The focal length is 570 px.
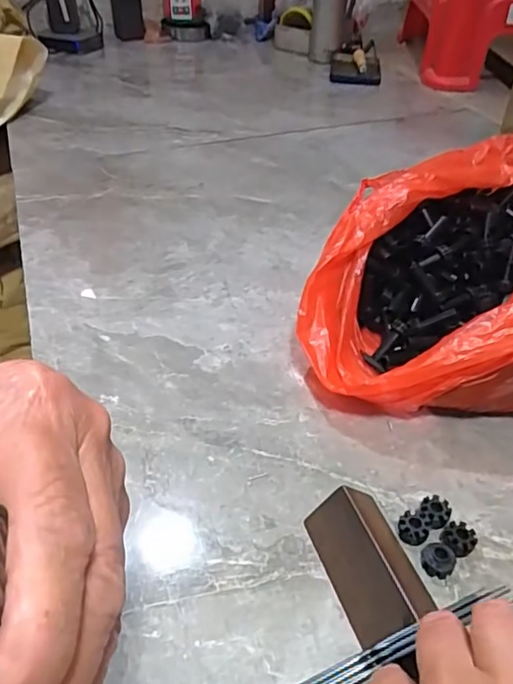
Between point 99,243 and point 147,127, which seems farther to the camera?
point 147,127

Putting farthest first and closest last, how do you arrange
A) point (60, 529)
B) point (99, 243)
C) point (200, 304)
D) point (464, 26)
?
point (464, 26) > point (99, 243) > point (200, 304) > point (60, 529)

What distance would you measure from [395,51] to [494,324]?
3.723ft

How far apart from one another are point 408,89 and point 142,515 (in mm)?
998

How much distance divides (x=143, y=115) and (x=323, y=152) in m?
0.334

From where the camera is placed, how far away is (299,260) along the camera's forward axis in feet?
1.999

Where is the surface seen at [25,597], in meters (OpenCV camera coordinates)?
(-0.044, 0.049, 0.110)

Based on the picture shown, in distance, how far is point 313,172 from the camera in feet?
2.628

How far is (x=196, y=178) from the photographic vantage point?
0.770 metres

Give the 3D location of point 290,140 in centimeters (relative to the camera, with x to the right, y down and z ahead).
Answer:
(5.4, -31.7, 89.6)

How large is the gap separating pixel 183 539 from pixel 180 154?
638mm

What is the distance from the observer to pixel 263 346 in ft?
1.652

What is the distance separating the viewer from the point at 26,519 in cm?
11.8

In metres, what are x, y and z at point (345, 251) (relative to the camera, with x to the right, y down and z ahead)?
(0.074, -0.076, 0.480)

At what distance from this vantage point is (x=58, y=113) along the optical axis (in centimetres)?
101.2

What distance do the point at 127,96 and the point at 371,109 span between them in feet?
1.496

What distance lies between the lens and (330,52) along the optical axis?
1209 millimetres

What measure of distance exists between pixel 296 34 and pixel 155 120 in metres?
0.485

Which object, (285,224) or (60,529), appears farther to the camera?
(285,224)

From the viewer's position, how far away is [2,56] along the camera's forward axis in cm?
103.4

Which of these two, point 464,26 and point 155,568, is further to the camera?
point 464,26

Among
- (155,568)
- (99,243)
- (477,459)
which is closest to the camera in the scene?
(155,568)

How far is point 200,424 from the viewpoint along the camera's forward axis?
43.3 centimetres
